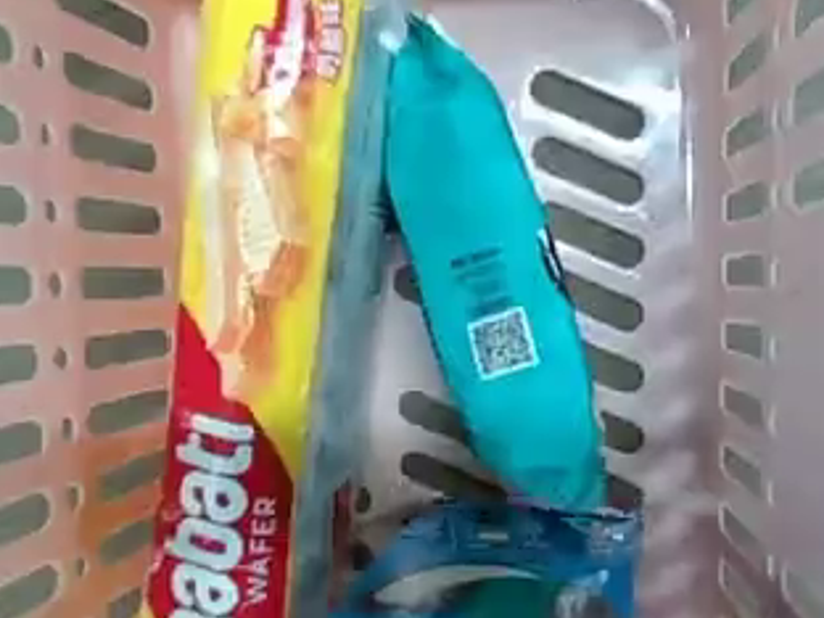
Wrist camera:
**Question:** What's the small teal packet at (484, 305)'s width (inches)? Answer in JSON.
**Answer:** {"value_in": 1.4}

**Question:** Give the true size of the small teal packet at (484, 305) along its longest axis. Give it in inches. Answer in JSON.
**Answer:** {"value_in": 4.9}

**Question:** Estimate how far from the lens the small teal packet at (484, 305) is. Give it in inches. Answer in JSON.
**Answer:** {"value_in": 10.0}

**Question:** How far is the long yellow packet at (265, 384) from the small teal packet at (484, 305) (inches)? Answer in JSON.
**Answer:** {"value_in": 2.6}

